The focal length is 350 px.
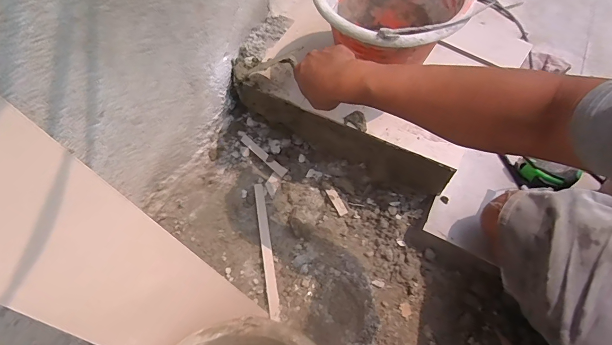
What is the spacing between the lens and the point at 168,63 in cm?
56.0

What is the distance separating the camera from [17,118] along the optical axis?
320 mm

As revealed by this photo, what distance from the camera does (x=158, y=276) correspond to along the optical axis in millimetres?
462

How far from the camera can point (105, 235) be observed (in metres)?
0.40

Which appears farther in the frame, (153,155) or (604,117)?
(153,155)

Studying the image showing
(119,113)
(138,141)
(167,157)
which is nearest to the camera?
(119,113)

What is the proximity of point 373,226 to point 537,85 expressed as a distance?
43.1 centimetres

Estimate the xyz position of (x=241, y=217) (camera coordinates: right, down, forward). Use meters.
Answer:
(-0.134, 0.093, 0.715)

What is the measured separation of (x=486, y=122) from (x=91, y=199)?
0.43 m

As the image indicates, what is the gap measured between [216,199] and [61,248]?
365mm

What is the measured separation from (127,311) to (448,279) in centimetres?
52.7

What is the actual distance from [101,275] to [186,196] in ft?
1.00

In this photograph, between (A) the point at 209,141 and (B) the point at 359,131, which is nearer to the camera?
(B) the point at 359,131

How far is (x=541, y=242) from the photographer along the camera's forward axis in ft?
1.56

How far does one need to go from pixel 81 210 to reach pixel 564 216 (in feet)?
1.95

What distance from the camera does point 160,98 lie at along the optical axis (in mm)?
577

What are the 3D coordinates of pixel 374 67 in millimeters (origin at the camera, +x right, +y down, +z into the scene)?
(80, -122, 404)

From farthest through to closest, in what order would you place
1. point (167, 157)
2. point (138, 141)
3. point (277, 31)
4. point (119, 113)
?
point (277, 31), point (167, 157), point (138, 141), point (119, 113)

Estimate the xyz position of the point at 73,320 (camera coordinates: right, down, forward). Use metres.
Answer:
(-0.260, 0.165, 0.390)

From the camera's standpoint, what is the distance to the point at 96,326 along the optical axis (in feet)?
1.35

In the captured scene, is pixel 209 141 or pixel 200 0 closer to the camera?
pixel 200 0

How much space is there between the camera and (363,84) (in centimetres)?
40.5

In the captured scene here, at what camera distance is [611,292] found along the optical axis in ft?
1.30
